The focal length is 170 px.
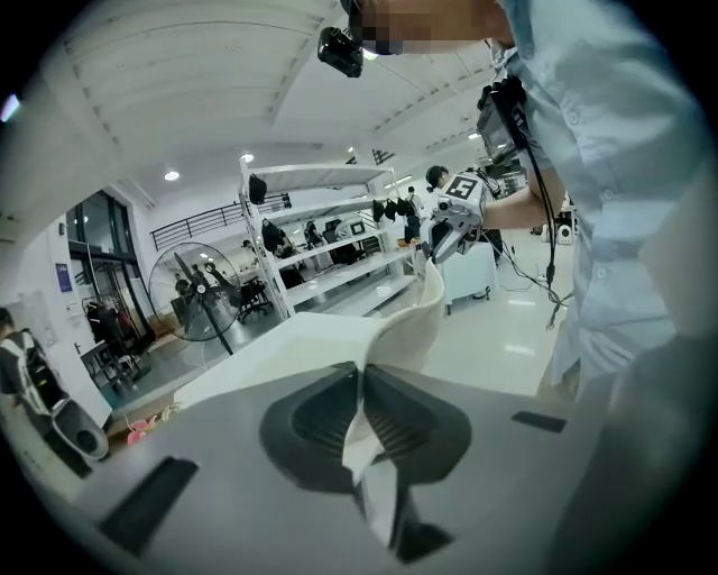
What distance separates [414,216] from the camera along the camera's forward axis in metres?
2.365

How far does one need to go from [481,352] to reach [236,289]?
2.156 meters

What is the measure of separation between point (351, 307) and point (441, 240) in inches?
77.85

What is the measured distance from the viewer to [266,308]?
279.8 cm

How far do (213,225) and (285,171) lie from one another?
6410 mm

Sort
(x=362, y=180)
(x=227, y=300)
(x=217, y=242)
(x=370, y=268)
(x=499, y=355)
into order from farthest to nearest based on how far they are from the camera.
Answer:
(x=217, y=242)
(x=362, y=180)
(x=370, y=268)
(x=227, y=300)
(x=499, y=355)

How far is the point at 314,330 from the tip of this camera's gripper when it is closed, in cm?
58.9

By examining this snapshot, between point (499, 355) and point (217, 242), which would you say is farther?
point (217, 242)

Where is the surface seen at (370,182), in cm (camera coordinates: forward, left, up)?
(260.1, -21.4, 170.4)

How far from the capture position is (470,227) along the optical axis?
11.31 inches

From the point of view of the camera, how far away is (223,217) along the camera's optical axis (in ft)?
17.596

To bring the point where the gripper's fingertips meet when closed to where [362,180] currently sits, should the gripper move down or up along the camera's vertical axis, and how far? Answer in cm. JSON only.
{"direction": "up", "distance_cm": 167.5}

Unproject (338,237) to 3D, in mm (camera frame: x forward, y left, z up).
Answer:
(2207, 264, 616)

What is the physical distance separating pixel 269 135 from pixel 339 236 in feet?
5.496

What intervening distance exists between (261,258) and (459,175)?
1957 millimetres

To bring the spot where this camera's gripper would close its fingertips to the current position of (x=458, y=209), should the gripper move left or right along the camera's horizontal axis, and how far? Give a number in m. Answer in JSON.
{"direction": "right", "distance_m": 0.190}

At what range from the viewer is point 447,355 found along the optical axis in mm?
1207

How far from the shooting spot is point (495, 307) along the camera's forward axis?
1.533 m

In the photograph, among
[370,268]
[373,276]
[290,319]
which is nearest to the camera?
[290,319]

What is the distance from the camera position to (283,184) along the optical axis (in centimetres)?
167.5

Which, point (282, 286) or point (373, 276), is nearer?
point (282, 286)

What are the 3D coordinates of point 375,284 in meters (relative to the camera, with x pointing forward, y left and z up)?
(2.802, -0.286, -0.019)

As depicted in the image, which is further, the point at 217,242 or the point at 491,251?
the point at 217,242

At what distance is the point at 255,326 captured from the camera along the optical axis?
2164mm

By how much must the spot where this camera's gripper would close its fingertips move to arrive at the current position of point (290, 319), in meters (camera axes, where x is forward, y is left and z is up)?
(0.732, 0.364, -0.135)

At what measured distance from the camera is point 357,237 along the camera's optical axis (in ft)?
6.137

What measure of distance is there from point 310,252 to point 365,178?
161.2 cm
